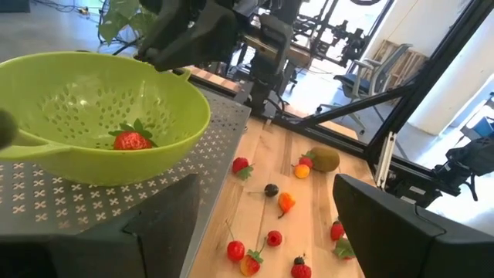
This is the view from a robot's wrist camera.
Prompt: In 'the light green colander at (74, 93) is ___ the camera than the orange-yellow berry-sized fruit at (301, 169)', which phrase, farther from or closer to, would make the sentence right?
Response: Closer to

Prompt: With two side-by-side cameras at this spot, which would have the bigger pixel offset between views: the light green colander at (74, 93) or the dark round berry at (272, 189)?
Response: The light green colander

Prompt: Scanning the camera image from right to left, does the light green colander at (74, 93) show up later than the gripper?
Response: Yes

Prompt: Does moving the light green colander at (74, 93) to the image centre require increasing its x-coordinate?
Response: Yes

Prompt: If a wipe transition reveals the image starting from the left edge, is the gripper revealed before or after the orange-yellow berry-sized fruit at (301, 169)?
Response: Before

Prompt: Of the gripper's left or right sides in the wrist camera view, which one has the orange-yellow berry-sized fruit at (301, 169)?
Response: Right

